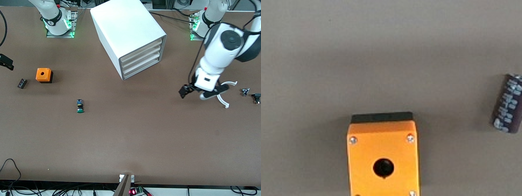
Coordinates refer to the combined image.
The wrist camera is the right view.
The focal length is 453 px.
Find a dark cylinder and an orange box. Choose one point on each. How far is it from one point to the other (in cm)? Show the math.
Dark cylinder: pixel (513, 103), depth ≈ 49.6 cm
Orange box: pixel (382, 161), depth ≈ 48.3 cm
Gap in the image plane ≈ 15.6 cm
Depth gap = 49.6 - 48.3 = 1.3 cm
Total distance = √(gap in the image plane² + depth gap²) = √(15.6² + 1.3²) = 15.7 cm
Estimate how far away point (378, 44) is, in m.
0.505
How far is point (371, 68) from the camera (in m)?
0.511
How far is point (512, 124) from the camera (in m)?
0.500
